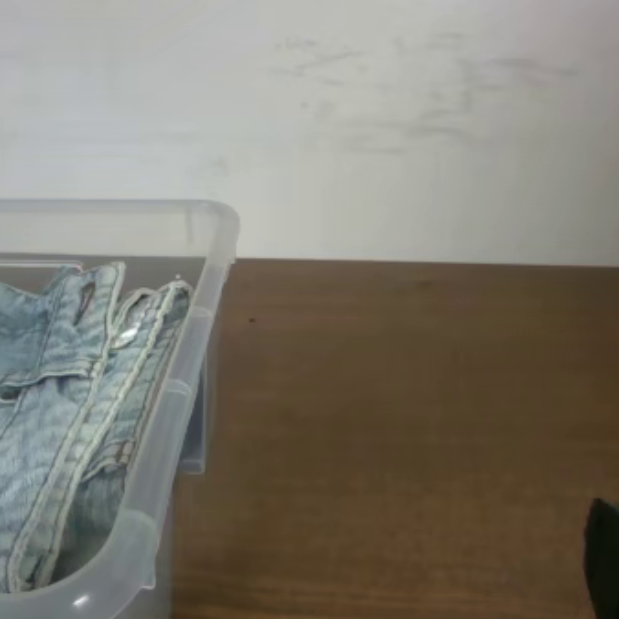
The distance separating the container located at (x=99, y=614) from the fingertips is five centimetres.
